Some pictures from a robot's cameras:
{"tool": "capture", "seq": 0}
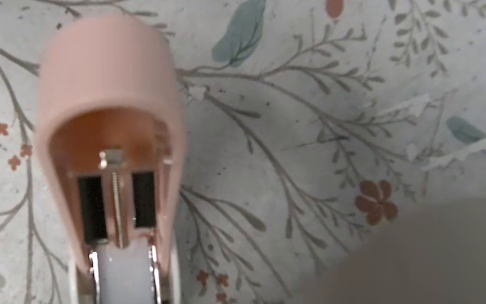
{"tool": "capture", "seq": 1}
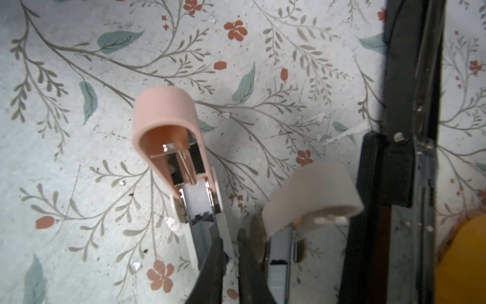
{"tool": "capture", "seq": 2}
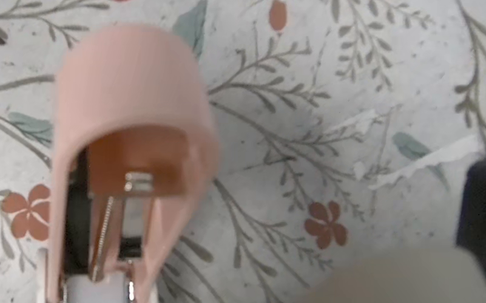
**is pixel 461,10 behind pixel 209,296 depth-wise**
yes

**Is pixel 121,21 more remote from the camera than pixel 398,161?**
no

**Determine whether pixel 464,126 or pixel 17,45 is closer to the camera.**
pixel 17,45

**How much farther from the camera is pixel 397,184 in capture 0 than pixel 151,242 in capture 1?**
2.8 centimeters

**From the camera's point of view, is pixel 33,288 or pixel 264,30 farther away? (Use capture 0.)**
pixel 264,30

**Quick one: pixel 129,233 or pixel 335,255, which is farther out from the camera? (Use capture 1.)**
pixel 335,255

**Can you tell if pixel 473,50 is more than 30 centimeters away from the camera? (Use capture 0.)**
no

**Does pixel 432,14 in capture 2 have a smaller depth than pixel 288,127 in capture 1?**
no

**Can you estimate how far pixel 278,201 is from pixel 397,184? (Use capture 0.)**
4.0 centimeters

